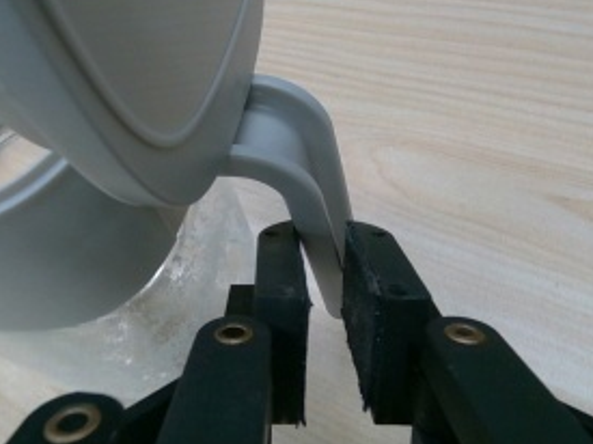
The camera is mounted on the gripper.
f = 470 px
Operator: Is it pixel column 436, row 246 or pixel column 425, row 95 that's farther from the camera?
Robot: Farther: pixel column 425, row 95
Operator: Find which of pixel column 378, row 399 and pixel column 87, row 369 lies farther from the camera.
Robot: The more distant is pixel column 87, row 369.
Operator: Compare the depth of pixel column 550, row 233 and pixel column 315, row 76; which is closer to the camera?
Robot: Pretty sure it's pixel column 550, row 233.
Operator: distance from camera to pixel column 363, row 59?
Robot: I'd say 0.237 meters.
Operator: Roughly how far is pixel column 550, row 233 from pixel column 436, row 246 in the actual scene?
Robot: That's roughly 0.039 meters.
